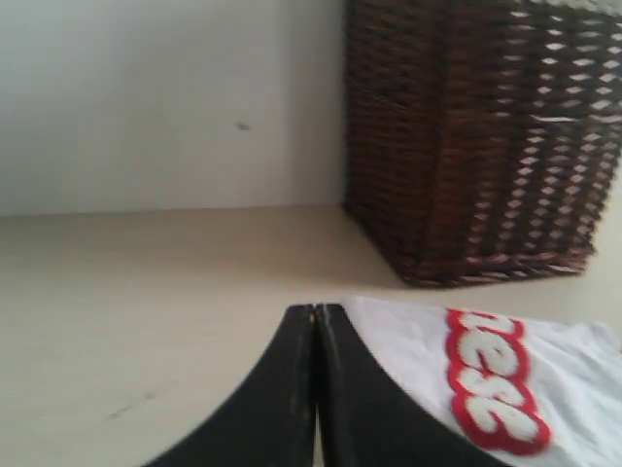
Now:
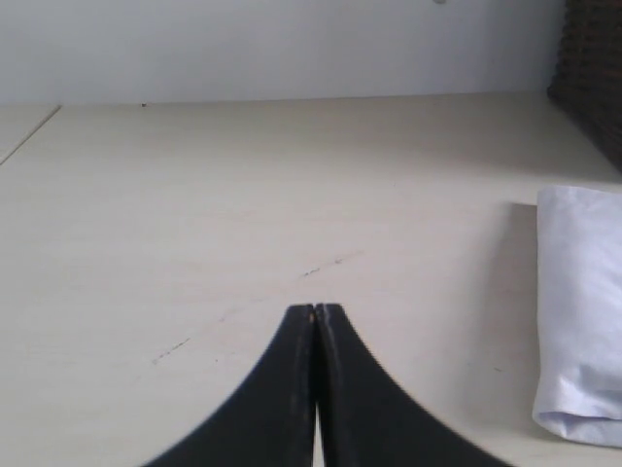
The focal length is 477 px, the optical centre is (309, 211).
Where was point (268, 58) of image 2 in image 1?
[78, 174]
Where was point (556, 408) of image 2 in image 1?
out of view
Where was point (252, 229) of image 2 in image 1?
[50, 368]
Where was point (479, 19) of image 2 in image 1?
[282, 146]
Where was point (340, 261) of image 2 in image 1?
[151, 394]
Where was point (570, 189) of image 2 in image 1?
[357, 299]
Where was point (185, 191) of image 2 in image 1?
out of view
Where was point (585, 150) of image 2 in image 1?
[372, 258]
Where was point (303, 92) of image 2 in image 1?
[118, 207]
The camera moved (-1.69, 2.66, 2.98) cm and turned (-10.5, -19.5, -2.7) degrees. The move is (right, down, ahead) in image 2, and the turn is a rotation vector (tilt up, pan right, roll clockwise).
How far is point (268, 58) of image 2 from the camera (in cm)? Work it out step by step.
Same point in image 1: (78, 174)
Lens distortion: small
With the camera's turn undone = (78, 174) rotated by (10.5, 19.5, 2.7) degrees = (256, 84)
Parallax in y = 84 − 58 = 26 px
Pixels from centre = 84 − 211 = -127 px
Depth = (focal length × move down − pixels from centre × move ahead) ÷ parallax = (477 × 2.66 − (-127) × 2.98) ÷ 26 = (1268.82 − (-378.46)) ÷ 26 = 1647.28 ÷ 26 = 63.4 cm
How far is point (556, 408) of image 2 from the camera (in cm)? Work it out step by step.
Same point in image 1: out of view, so can't triangulate
Depth by eye ≈ 26.0 cm
